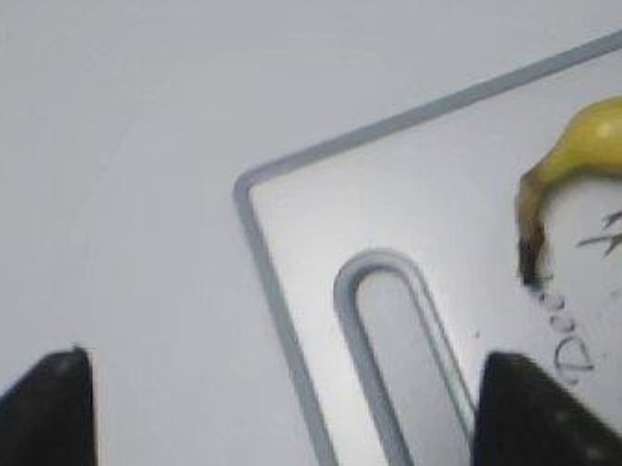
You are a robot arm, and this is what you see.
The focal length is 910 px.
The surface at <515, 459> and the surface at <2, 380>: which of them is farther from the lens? the surface at <2, 380>
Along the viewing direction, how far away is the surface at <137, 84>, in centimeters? 45.0 cm
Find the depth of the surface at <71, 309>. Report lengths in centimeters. 42.6 cm
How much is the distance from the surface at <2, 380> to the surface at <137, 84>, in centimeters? 15.7 cm
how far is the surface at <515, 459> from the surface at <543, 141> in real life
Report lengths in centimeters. 31.1 cm
